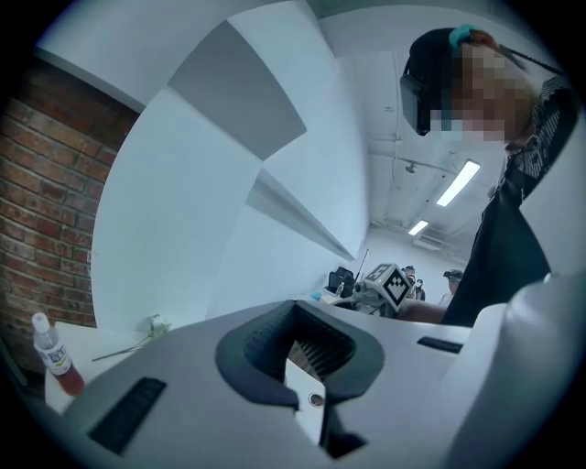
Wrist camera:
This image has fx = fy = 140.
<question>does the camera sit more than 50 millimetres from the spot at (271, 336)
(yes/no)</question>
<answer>Yes</answer>
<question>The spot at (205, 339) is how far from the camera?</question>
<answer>Roughly 5.1 centimetres</answer>
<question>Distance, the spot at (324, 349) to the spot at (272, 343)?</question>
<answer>Roughly 3.3 centimetres</answer>
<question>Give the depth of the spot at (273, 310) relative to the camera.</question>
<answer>Roughly 9.0 centimetres</answer>
